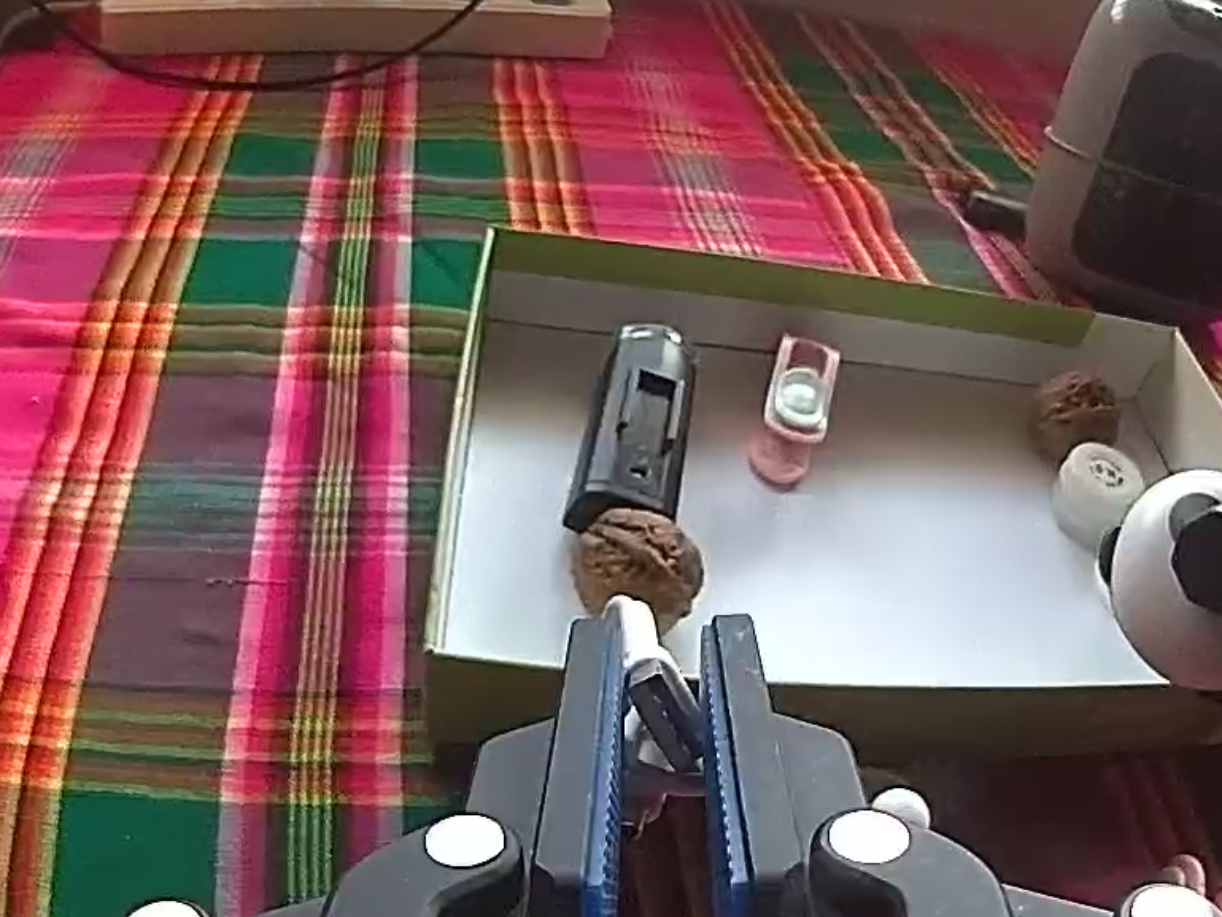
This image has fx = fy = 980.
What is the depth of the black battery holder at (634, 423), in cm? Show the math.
Actual size ≈ 2.6 cm
Edges: (588, 420), (686, 446)
Apparent size = √((686 - 588)² + (446 - 420)²) = 101 px
Distance = focal length × actual size / apparent size = 980 × 2.6 / 101 = 25.2 cm
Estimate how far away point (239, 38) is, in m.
0.415
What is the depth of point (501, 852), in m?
0.076
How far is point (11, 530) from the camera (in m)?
0.210
